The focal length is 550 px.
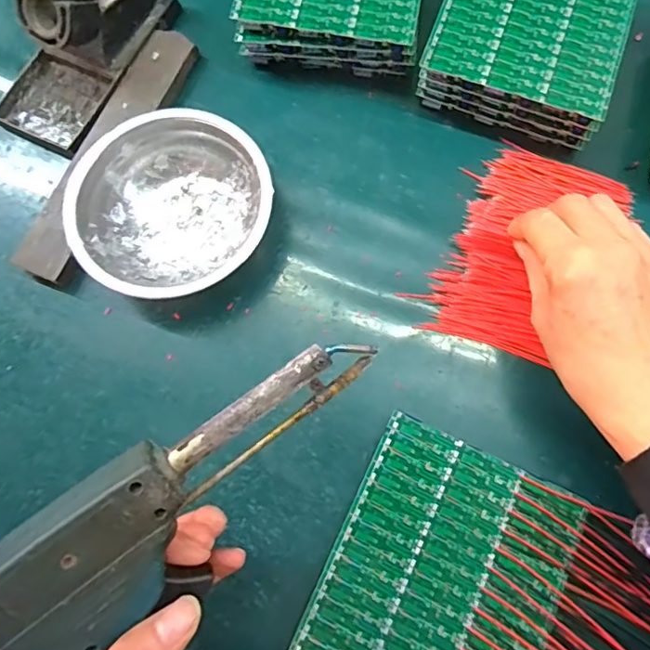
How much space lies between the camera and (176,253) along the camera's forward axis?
1.281ft

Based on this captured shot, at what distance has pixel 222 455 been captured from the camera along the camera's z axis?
35.4 cm

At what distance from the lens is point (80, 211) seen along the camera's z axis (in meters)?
0.370

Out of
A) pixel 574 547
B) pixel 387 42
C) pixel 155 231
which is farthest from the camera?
pixel 155 231

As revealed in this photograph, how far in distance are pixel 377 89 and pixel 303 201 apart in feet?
0.359

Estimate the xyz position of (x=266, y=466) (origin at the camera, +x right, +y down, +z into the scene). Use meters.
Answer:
(-0.034, 0.085, 0.358)

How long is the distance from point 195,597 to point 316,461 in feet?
0.366

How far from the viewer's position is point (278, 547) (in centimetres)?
34.8

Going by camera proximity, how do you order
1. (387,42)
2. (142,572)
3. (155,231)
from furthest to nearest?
(155,231), (387,42), (142,572)

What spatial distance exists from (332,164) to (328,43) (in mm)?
85

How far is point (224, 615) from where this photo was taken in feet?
1.118

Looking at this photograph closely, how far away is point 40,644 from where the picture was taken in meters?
0.247

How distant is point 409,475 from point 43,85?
1.259 feet

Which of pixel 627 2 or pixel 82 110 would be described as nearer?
pixel 627 2

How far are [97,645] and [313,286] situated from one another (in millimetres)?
217

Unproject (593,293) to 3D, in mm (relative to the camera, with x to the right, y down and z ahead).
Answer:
(134, -16, 259)

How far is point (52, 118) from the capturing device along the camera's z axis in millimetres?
416

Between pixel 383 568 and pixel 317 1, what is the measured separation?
36.5cm

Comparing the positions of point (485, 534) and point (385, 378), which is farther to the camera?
point (385, 378)

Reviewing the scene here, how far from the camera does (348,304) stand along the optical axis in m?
0.372

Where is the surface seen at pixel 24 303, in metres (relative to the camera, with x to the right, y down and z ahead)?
(-0.197, -0.017, 0.391)

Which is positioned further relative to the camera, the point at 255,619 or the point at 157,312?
the point at 157,312

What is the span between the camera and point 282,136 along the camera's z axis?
402mm
